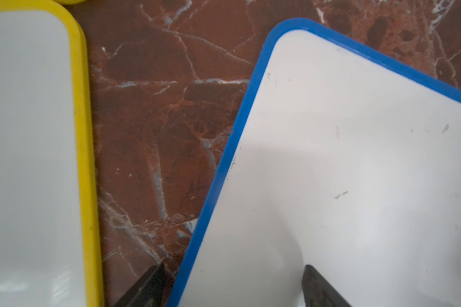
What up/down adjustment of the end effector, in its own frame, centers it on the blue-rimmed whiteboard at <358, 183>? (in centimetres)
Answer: 3.5 up
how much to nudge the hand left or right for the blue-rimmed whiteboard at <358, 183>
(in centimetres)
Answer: 6.8 to the right
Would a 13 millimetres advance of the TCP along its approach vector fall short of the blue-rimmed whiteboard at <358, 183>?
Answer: yes
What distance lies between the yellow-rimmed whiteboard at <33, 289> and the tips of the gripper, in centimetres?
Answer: 9.6
